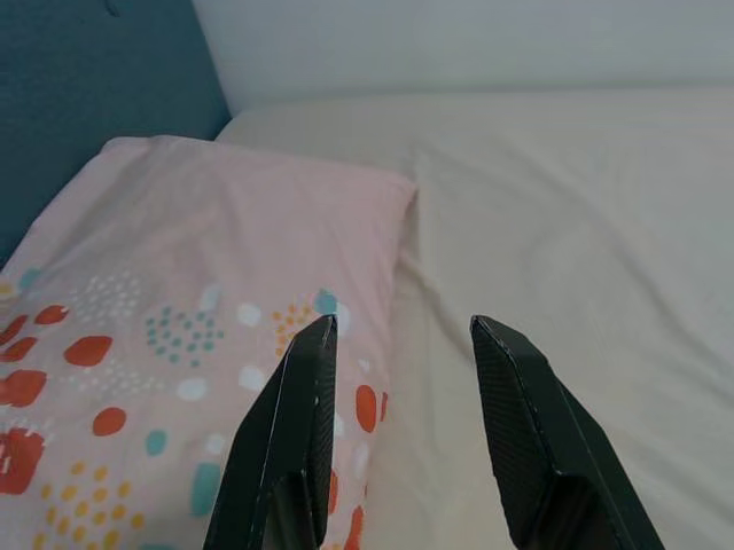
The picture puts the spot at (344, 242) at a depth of 46.9 cm.
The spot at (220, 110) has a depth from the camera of 85.4 cm.
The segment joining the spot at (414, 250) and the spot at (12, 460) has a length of 42.4 cm.
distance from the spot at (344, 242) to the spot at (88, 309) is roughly 23.3 cm
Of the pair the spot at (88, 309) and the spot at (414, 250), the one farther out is the spot at (414, 250).
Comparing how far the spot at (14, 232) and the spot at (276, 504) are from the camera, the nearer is the spot at (276, 504).
